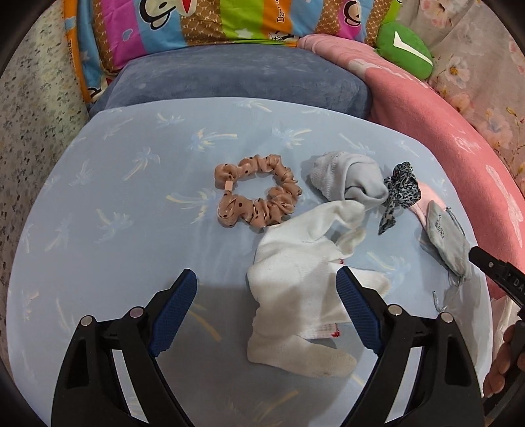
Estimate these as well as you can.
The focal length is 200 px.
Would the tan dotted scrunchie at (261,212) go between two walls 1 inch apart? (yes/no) No.
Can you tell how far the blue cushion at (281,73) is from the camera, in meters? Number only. 0.389
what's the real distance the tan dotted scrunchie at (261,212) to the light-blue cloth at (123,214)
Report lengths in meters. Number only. 0.123
